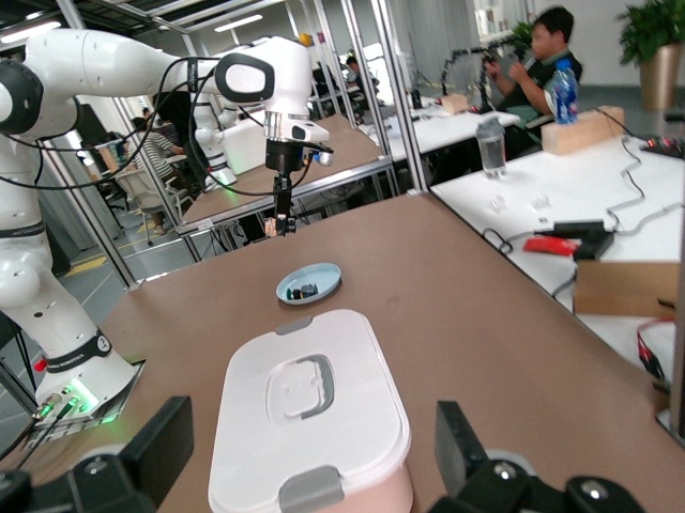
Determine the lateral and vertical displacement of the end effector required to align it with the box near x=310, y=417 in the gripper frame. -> 2.8 centimetres to the left, then 17.4 centimetres down
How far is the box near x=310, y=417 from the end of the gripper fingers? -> 36.9 centimetres
